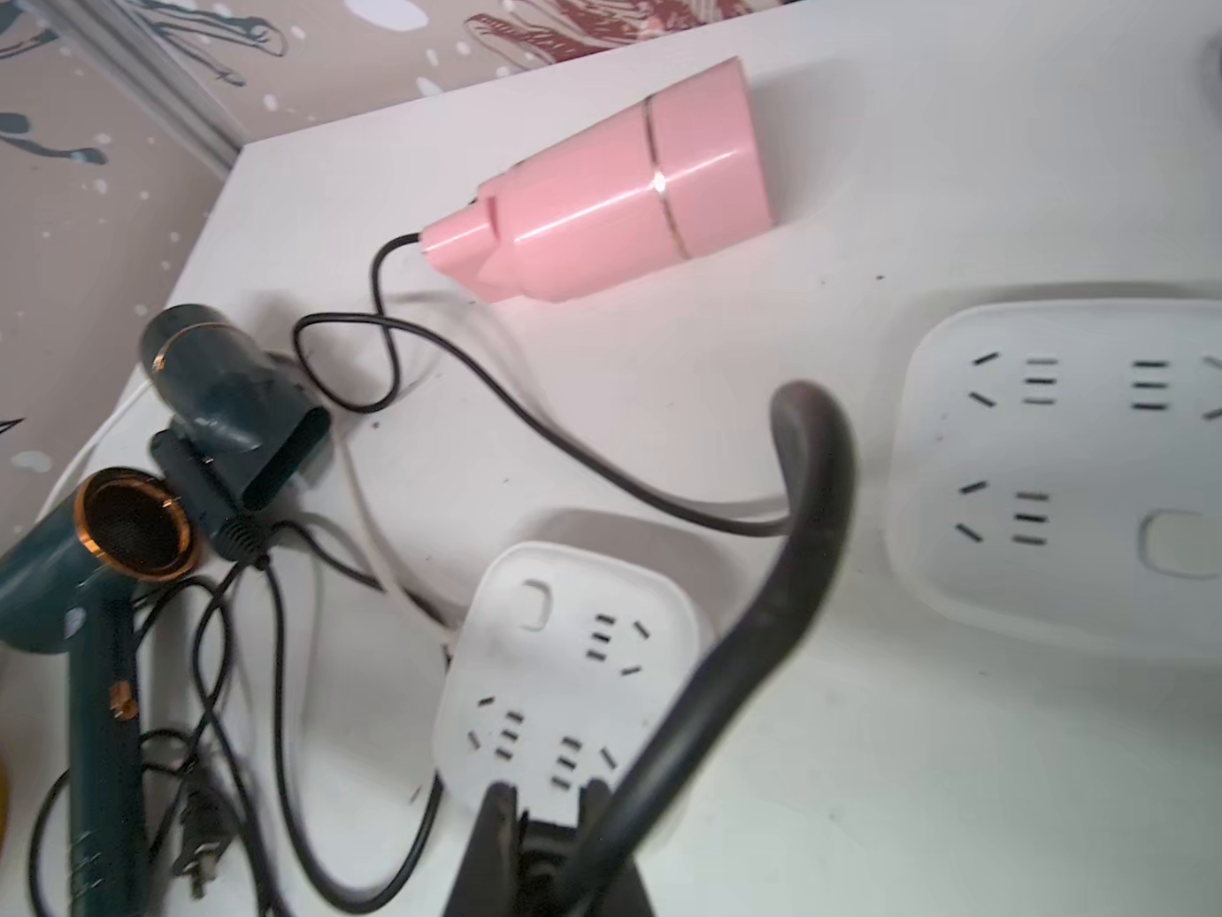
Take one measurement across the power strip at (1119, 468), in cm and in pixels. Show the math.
Physical size ≈ 10.0 cm
Edge pixels: (1111, 653), (1127, 298)
Size in pixels = √((1127 - 1111)² + (653 - 298)²) = 355 px
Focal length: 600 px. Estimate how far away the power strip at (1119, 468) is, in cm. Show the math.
Depth = focal length · physical size / size in pixels = 600 · 10.0 / 355 = 16.9 cm
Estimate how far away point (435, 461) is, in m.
0.33
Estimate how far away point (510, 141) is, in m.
0.40
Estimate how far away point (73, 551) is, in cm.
33.7
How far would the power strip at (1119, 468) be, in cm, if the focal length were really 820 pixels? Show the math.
Depth = focal length · physical size / size in pixels = 820 · 10.0 / 355 = 23.1 cm
